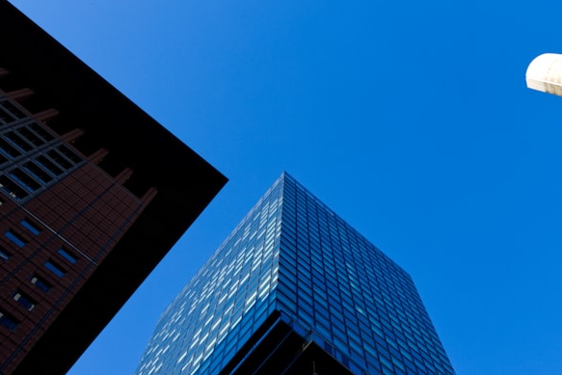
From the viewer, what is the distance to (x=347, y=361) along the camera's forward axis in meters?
38.5

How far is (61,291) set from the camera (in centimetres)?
3809

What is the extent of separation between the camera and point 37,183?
1776 inches

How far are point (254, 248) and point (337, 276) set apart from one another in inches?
391

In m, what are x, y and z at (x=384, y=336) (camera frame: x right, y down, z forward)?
(9.31, 13.26, 52.32)

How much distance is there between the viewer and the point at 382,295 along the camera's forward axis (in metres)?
67.7

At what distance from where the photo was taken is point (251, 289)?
49.7 meters

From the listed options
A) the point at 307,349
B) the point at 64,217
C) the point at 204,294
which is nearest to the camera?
the point at 307,349

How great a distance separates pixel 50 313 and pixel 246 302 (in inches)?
617

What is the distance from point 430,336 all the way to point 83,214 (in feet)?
135

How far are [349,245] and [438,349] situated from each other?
19899mm

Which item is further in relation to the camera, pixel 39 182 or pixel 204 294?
pixel 204 294

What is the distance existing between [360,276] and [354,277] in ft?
9.65

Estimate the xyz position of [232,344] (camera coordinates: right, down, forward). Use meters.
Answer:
(-3.21, 10.99, 42.91)

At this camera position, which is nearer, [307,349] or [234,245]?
[307,349]

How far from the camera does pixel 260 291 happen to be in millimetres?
46328

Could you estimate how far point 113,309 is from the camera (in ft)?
192

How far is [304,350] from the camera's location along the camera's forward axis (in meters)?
37.1

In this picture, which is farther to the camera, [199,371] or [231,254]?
[231,254]

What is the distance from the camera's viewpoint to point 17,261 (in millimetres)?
37163

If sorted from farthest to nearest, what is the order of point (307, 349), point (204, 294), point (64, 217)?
1. point (204, 294)
2. point (64, 217)
3. point (307, 349)

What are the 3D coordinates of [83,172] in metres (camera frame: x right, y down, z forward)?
(-16.45, -1.44, 51.82)

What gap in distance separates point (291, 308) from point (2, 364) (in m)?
17.5
